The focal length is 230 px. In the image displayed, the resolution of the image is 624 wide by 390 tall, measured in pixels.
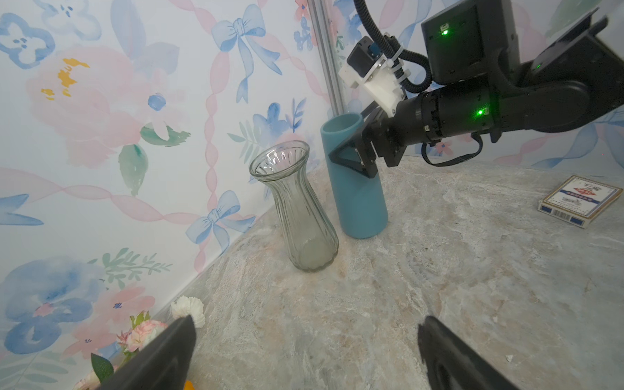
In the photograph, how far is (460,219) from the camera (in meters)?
0.443

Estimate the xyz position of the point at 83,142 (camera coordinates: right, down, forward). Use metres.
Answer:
(-0.381, -0.081, 0.378)

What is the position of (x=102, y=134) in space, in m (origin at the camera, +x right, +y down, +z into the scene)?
(-0.361, -0.098, 0.393)

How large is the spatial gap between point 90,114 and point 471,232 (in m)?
0.674

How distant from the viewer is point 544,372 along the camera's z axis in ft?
0.862

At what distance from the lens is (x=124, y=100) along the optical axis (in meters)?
0.406

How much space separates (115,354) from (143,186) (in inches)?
12.59

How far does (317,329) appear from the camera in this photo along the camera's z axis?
0.367 metres

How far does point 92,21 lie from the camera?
0.361m

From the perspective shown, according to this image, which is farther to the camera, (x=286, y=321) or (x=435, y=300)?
(x=286, y=321)

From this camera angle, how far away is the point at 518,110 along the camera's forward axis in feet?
0.725

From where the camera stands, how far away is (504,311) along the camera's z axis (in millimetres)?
315

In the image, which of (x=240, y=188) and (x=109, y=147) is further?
(x=240, y=188)

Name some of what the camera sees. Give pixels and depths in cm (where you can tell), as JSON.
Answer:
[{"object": "small card pack", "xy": [581, 198], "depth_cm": 38.7}, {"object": "blue vase", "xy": [361, 204], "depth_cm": 42.9}, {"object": "ribbed glass vase", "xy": [300, 212]}]

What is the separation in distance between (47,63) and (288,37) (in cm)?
48.1

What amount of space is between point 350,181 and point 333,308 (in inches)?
7.82

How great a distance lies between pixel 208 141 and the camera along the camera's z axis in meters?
0.522

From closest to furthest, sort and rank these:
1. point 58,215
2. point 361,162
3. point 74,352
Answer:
point 361,162
point 58,215
point 74,352
